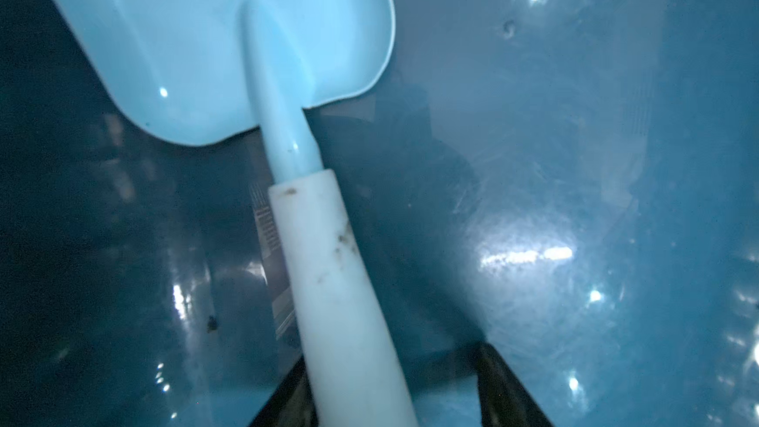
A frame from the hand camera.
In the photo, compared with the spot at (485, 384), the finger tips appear higher.
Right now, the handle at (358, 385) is 3 cm from the gripper tips.
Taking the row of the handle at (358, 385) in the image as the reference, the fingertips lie above it.
